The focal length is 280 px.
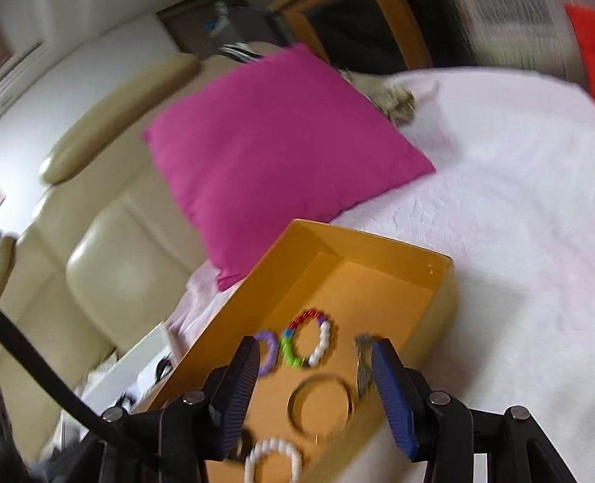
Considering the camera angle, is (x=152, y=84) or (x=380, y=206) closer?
(x=380, y=206)

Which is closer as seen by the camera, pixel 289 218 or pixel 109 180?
pixel 289 218

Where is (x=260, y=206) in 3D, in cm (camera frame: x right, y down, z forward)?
(-4.9, -4.8, 38.0)

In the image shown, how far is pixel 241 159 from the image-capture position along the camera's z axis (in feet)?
1.251

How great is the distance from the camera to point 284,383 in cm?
25.4

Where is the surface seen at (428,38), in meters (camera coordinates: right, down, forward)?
(0.363, -0.604, 0.601)

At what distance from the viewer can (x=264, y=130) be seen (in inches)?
15.23

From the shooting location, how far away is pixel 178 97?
0.621 m

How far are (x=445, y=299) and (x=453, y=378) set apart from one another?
2.52 inches

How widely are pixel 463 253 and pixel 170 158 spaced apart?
440 mm

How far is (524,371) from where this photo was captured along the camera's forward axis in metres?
0.147

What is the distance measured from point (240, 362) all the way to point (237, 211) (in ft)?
1.003

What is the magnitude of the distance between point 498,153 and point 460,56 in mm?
589

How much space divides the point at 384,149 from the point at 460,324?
0.284 meters

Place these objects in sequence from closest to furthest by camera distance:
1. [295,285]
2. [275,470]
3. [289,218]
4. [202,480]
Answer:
[202,480]
[275,470]
[295,285]
[289,218]

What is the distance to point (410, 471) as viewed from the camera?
142 mm

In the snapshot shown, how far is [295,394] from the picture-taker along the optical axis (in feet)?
0.780

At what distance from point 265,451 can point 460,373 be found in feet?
0.610

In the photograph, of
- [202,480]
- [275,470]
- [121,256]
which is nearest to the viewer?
[202,480]

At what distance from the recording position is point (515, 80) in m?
0.362

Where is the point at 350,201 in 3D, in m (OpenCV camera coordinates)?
(0.075, -0.058, 0.402)

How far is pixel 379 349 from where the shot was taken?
0.101m

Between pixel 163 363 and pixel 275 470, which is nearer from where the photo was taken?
pixel 275 470
